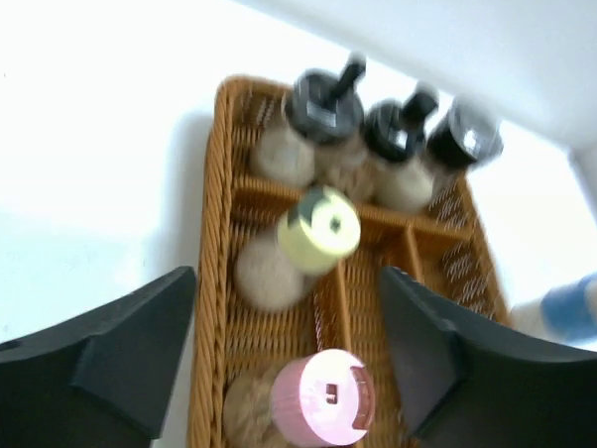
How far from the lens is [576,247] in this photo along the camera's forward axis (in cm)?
63.0

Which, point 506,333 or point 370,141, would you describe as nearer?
point 506,333

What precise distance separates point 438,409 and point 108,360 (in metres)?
0.075

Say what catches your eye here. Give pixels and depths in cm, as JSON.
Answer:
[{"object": "yellow-capped bottle", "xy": [318, 227], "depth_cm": 24.3}, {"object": "dark-capped bottles", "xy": [390, 133], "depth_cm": 32.5}]

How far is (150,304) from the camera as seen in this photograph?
0.108 m

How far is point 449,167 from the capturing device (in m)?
0.355

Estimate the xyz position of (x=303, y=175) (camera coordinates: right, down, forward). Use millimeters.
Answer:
(5, -46, 369)

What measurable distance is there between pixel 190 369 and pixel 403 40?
55.0cm

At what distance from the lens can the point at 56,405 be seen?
0.067 m

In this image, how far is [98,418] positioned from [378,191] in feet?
1.225

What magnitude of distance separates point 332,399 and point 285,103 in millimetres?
223

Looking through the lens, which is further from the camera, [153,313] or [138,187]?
[138,187]

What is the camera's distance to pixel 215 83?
1.395ft

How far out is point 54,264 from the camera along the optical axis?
0.886 ft

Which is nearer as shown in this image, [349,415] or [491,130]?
[349,415]

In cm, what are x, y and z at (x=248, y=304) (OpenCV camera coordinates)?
(-4.0, 6.5, 31.2)

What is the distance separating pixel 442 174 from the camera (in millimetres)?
369

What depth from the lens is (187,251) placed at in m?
0.320
